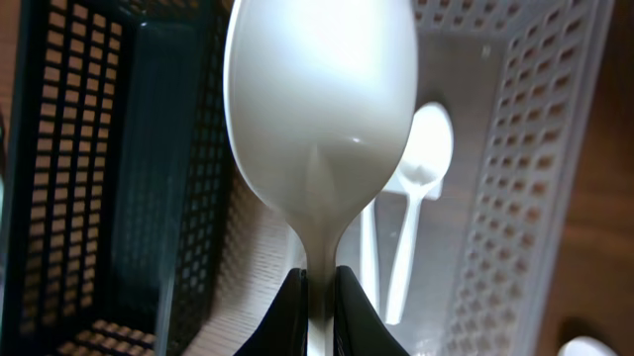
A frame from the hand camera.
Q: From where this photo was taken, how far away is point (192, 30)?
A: 26.6 centimetres
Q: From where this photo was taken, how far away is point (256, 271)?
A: 27.2 centimetres
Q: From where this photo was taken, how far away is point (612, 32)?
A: 21.7 centimetres
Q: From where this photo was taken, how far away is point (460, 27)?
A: 22.7 centimetres
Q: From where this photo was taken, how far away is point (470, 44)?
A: 23.2 centimetres
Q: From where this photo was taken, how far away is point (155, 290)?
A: 28.1 centimetres
